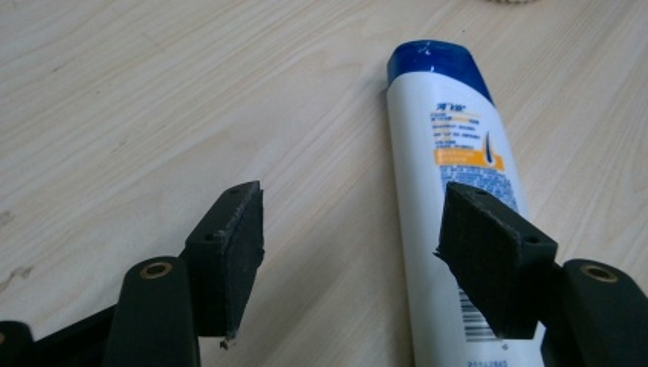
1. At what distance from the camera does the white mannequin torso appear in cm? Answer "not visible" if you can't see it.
not visible
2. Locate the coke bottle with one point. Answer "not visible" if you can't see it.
not visible
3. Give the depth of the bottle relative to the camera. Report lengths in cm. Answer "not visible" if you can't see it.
about 14.3 cm
